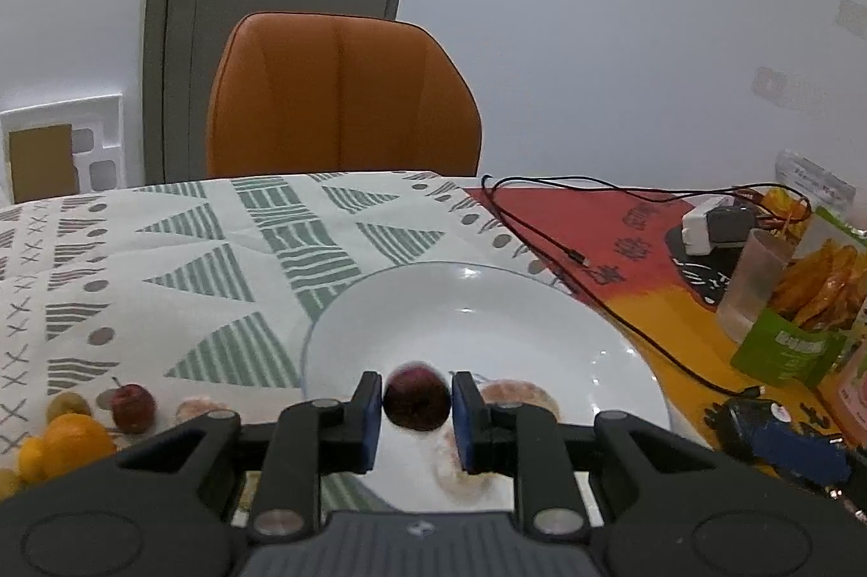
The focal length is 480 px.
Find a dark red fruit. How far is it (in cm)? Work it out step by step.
Pixel: (415, 401)
Edge pixels: (411, 429), (425, 363)
Apparent size = √((425 − 411)² + (429 − 363)²) = 67 px
Actual size ≈ 2.0 cm
Depth = focal length × actual size / apparent size = 480 × 2.0 / 67 = 14.3 cm
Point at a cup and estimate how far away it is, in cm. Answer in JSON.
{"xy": [764, 257], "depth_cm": 35.1}
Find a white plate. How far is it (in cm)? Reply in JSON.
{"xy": [494, 323], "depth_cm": 32.0}
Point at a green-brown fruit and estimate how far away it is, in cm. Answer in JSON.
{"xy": [66, 404], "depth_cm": 18.2}
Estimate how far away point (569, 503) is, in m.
0.064
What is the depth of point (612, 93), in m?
0.891
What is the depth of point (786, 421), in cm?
26.9
